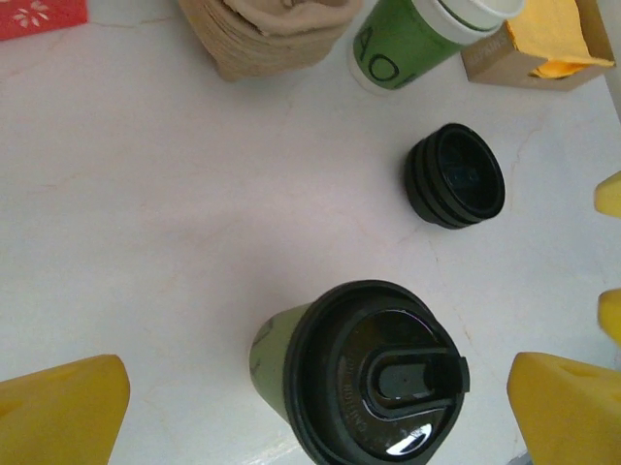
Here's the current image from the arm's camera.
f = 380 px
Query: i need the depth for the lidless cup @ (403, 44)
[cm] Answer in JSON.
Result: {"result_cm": 29}
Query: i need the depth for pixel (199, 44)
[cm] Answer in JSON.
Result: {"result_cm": 29}
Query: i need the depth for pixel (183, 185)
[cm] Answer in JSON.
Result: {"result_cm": 26}
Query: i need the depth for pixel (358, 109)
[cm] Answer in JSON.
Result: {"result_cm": 35}
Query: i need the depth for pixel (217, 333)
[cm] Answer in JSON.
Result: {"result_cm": 25}
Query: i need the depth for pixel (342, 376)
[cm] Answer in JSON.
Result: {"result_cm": 15}
